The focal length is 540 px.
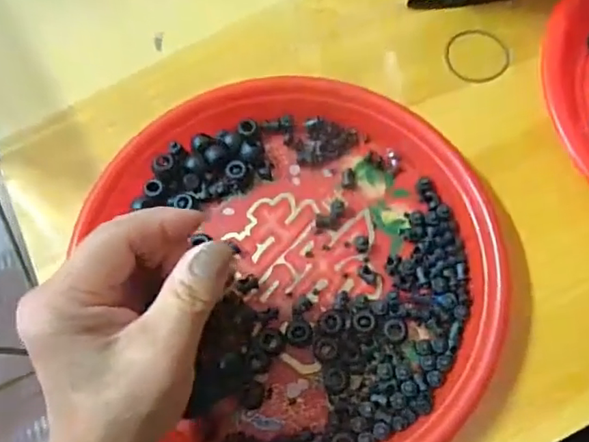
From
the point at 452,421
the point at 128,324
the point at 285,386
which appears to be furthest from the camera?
the point at 285,386

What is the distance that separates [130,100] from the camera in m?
0.389

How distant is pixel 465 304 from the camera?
0.301 m

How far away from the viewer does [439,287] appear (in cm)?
30.6

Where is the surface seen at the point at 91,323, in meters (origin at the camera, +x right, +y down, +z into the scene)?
(-0.076, 0.039, 0.209)

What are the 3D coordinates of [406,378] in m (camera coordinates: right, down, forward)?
(0.061, 0.086, 0.287)

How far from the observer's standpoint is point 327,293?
31.5 cm

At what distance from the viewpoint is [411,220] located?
32.3 centimetres

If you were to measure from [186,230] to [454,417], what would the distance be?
0.537 ft

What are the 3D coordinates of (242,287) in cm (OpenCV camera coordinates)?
(-3.0, 3.9, 31.8)

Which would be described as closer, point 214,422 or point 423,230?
point 214,422

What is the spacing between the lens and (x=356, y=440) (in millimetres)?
277

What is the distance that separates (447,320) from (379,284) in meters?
0.044

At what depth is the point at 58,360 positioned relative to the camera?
20.2 cm

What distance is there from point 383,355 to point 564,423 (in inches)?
4.34

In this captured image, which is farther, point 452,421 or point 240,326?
point 240,326

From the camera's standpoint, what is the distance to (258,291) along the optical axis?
1.044 ft

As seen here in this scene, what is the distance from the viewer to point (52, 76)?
1.285 ft

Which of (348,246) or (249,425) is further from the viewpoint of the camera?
(348,246)

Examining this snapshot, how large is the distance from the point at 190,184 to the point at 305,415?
0.148m

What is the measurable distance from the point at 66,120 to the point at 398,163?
22.1 centimetres

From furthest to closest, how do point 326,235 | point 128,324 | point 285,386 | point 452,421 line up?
point 326,235 > point 285,386 > point 452,421 > point 128,324

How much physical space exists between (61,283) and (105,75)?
0.777 ft
